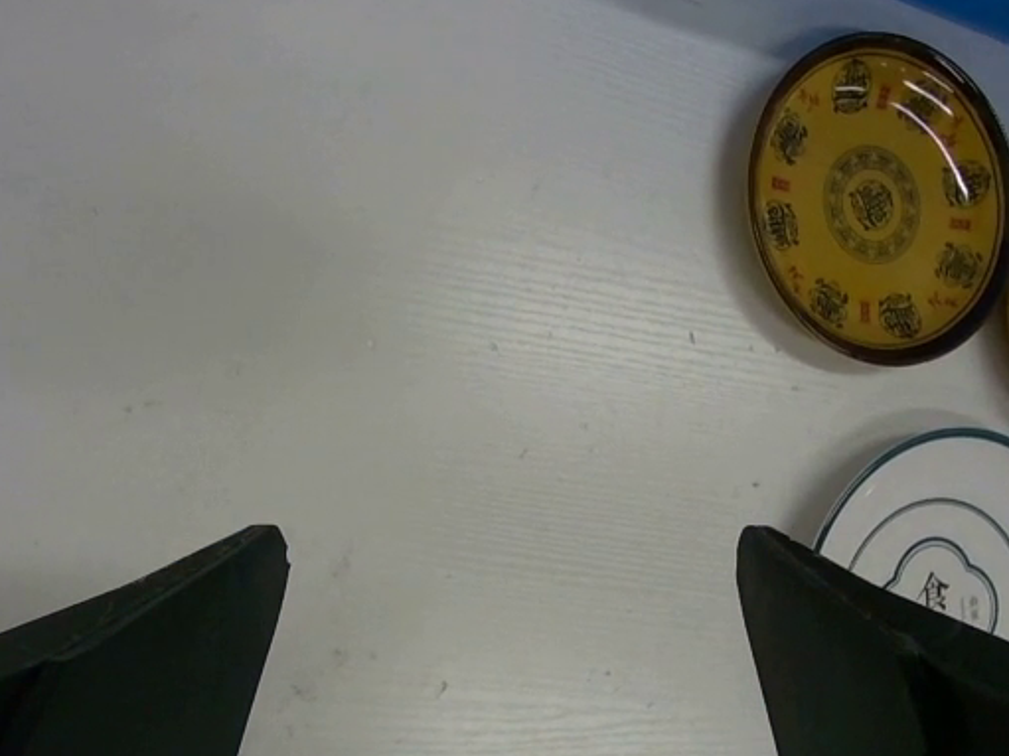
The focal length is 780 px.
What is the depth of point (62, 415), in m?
0.270
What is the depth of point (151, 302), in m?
0.277
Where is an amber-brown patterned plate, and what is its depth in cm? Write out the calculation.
Pixel: (883, 170)
Edges: (852, 356), (910, 40)
Apparent size = √((910 - 852)² + (356 - 40)²) = 321 px
Real size ≈ 15.1 cm
Distance = focal length × real size / apparent size = 780 × 15.1 / 321 = 36.7 cm
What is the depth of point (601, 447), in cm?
32.8
